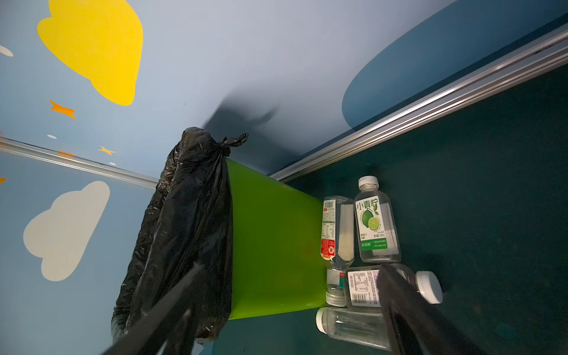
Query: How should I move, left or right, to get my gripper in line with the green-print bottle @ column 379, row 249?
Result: right
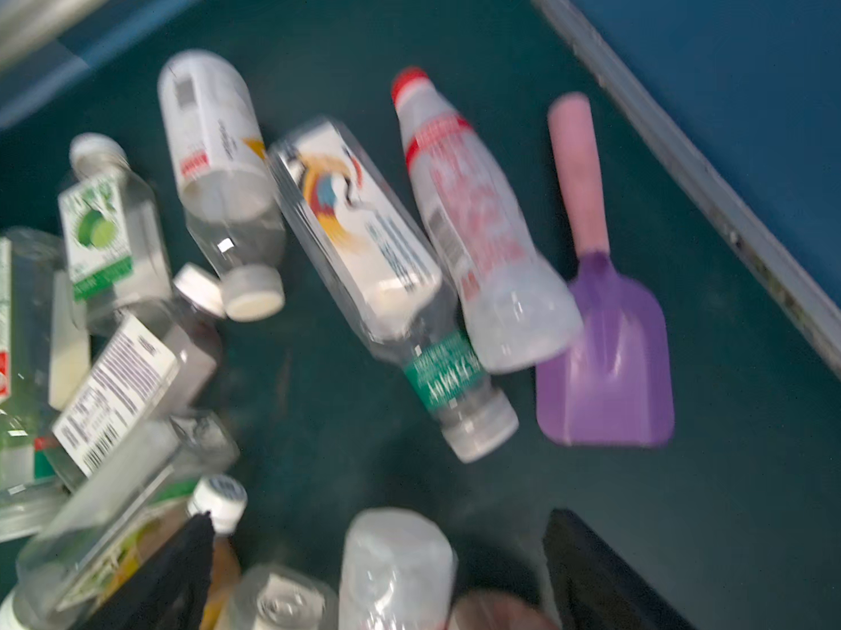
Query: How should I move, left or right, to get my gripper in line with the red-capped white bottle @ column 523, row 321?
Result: right
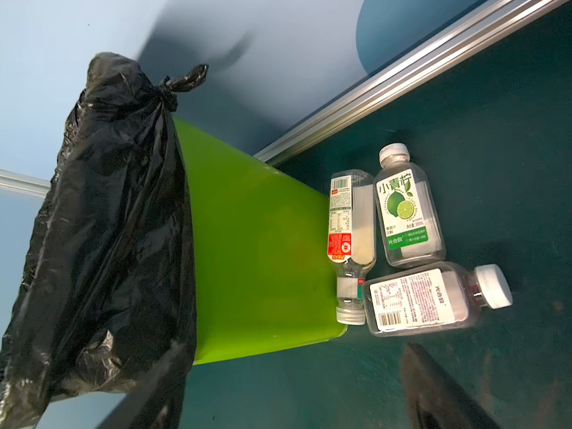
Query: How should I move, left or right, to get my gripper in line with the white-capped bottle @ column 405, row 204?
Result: right
